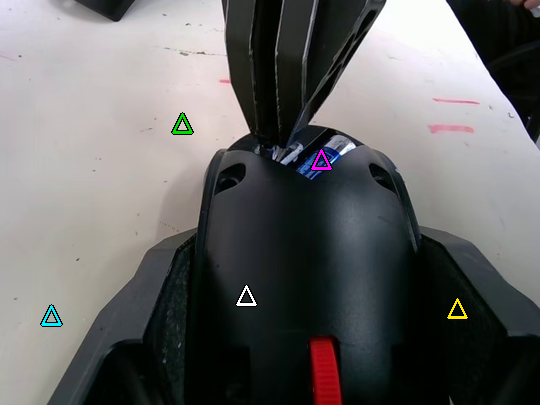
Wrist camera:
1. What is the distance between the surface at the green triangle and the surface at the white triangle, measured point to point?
8.7 cm
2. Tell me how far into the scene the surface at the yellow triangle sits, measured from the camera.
6.7 cm
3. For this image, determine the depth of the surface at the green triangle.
13.5 cm
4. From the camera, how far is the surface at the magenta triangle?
9.1 cm
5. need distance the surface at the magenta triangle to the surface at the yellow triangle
4.8 cm
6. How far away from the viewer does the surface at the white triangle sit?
7.2 cm
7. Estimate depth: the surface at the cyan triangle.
8.9 cm
